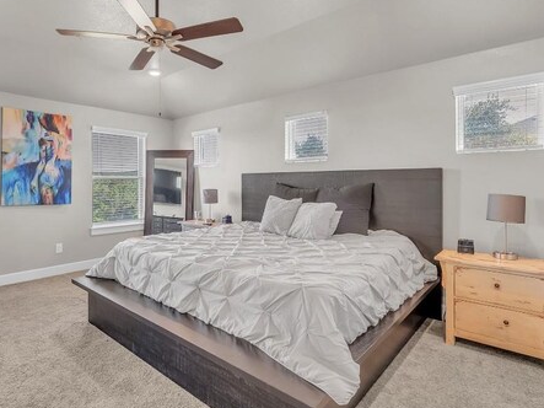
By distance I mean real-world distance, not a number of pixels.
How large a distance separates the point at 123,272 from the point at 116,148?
314cm

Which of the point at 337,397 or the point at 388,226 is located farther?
the point at 388,226

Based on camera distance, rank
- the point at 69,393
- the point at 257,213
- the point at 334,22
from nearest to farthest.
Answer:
1. the point at 69,393
2. the point at 334,22
3. the point at 257,213

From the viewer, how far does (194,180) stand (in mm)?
5827

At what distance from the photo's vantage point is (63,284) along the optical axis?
4181mm

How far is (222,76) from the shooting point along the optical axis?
15.0ft

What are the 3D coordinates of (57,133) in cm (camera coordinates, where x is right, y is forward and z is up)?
(-304, 449, 99)

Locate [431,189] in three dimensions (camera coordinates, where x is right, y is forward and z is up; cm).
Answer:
(155, 363, 15)

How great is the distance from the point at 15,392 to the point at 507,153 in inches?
166

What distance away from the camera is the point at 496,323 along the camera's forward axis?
286cm

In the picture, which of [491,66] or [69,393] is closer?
[69,393]

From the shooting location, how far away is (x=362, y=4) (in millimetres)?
3028

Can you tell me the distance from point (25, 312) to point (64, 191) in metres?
1.95

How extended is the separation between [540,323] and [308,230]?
1.84 metres

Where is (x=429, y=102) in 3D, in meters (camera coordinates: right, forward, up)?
(1.55, 3.66, 1.02)

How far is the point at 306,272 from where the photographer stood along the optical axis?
2251 mm

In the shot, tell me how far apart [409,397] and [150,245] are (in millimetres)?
2197

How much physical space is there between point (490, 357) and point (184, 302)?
2.34 metres

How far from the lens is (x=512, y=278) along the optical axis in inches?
110

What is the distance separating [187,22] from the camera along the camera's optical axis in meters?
3.14

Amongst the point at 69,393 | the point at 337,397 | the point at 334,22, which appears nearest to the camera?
the point at 337,397

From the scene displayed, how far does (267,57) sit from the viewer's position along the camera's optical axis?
4007 millimetres
